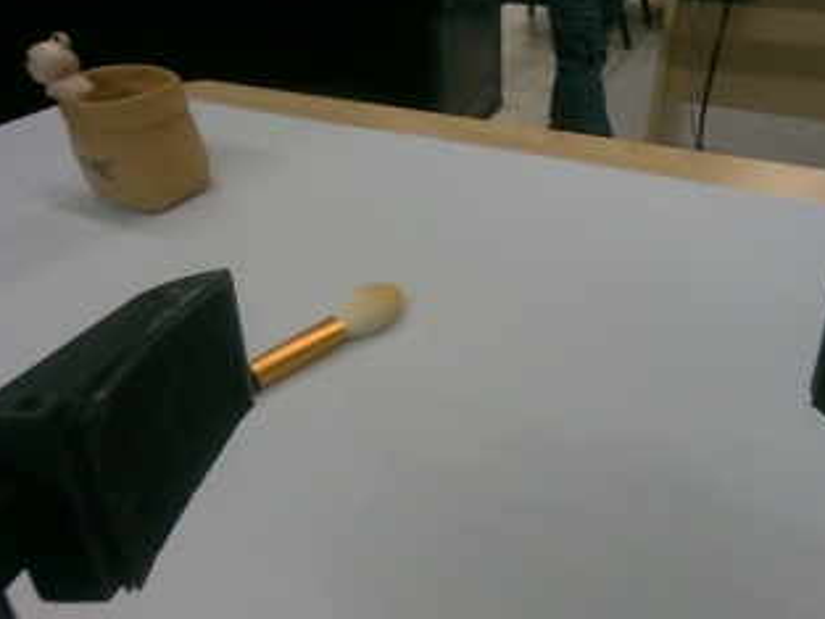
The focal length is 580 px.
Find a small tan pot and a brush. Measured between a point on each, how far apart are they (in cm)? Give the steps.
Small tan pot: pixel (138, 148), depth ≈ 36.1 cm
Brush: pixel (372, 309), depth ≈ 28.2 cm
Offset across the image ≈ 19.4 cm
Depth offset = 36.1 − 28.2 = 7.9 cm
Straight-line distance = √(offset across the image² + depth offset²) = √(19.4² + 7.9²) = 20.9 cm
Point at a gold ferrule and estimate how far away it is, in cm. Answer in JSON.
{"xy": [325, 335], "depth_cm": 27.2}
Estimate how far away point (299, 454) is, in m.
0.232
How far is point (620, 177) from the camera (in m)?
0.414
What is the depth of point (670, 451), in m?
0.228
